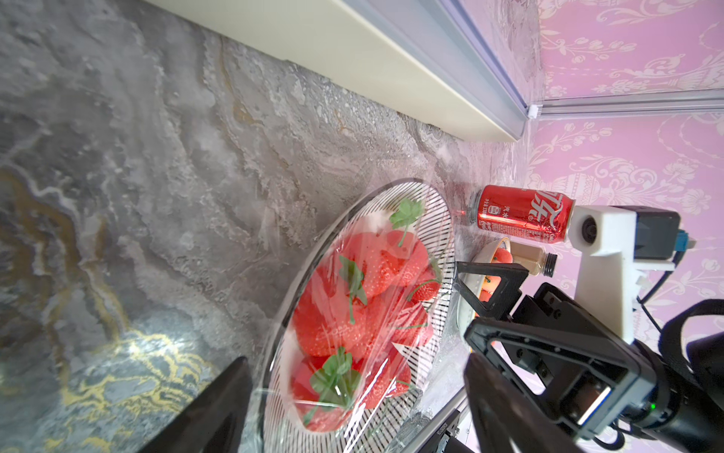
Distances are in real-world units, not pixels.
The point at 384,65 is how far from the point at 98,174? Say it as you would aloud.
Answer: Twelve centimetres
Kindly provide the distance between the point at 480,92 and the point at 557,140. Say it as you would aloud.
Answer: Seventy-three centimetres
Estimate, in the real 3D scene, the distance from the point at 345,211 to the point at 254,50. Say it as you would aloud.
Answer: Ten centimetres
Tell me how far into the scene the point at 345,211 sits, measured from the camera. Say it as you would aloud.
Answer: Eighteen centimetres
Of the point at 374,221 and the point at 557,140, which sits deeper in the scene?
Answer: The point at 557,140
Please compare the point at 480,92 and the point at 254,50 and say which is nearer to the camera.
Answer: The point at 254,50
